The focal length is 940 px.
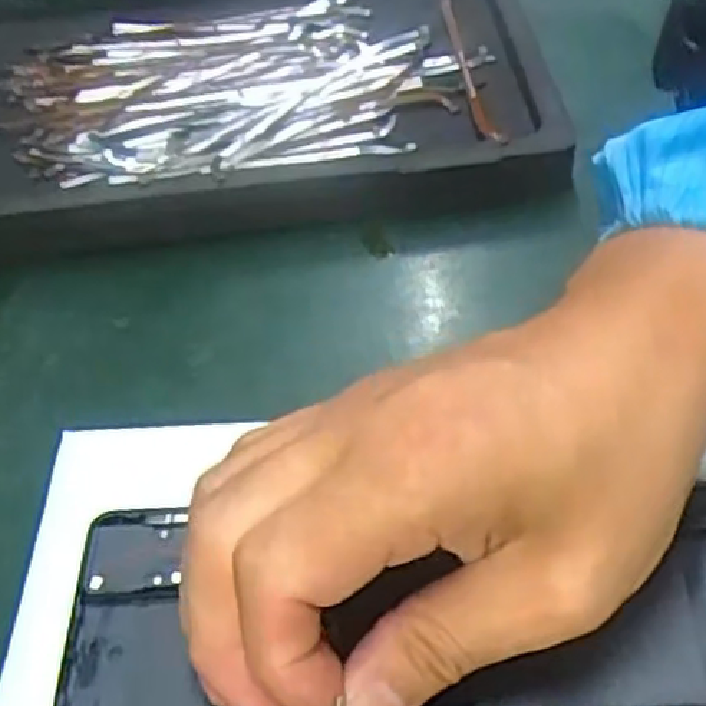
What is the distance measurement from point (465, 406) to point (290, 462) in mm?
42

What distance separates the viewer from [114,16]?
416 millimetres

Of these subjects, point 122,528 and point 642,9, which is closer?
point 122,528

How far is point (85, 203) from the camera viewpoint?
1.087 ft

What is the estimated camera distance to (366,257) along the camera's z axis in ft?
1.115

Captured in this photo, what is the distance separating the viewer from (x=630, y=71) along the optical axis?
0.408m

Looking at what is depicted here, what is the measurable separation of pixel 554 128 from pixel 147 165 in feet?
0.502

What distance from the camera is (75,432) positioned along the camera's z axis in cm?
30.1

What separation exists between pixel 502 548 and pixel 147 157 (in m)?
0.214

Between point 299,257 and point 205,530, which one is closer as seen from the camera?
point 205,530

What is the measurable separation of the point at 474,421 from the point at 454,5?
27.2 cm

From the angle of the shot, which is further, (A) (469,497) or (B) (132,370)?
(B) (132,370)

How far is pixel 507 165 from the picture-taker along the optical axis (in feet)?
1.108

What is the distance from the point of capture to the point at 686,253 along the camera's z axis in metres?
0.249

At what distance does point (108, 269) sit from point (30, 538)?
106 millimetres

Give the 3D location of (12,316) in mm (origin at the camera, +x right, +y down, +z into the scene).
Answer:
(-119, -13, 333)

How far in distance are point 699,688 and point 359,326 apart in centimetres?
15.3

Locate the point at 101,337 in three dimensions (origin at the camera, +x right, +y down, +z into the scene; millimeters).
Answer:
(-87, -5, 328)

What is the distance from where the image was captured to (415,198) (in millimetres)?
340

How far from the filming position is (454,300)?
1.068 feet

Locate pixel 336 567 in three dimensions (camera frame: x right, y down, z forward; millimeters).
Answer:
(-3, 45, 198)

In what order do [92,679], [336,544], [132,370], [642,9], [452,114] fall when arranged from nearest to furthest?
[336,544] < [92,679] < [132,370] < [452,114] < [642,9]

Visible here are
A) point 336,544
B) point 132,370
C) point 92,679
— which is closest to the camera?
point 336,544
